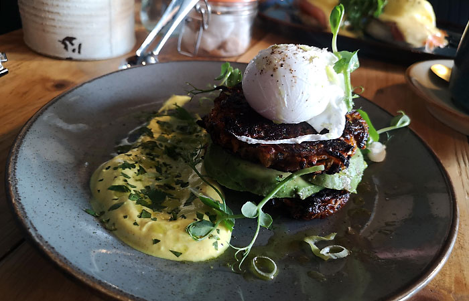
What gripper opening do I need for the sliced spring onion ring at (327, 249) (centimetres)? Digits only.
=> 1.5
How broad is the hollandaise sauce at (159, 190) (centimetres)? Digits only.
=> 6.7
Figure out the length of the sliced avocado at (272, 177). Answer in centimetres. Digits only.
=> 9.0
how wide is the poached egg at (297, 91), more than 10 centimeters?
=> no
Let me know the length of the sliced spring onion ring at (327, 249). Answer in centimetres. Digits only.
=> 2.5
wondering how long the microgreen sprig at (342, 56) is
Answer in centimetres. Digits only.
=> 6.3
